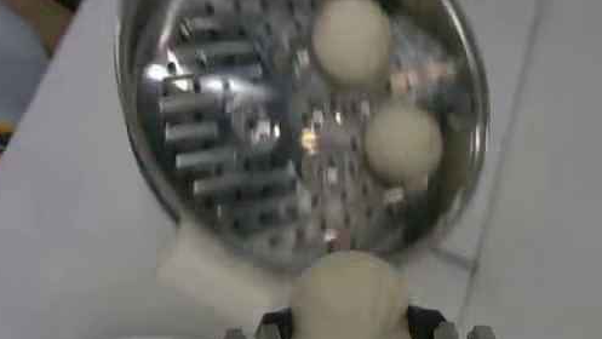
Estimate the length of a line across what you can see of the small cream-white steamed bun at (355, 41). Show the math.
Real size ~ 7.2 cm
Edge pixels: (311, 41), (391, 41)
Apparent size = 391 - 311 = 80 px
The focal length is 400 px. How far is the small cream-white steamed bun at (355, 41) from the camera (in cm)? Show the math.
Depth = focal length * real size / apparent size = 400 * 7.2 / 80 = 36.0 cm
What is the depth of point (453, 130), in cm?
35.8
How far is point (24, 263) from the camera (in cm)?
39.8
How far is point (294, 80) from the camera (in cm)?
36.1
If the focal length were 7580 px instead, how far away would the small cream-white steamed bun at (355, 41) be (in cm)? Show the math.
Depth = focal length * real size / apparent size = 7580 * 7.2 / 80 = 682.2 cm
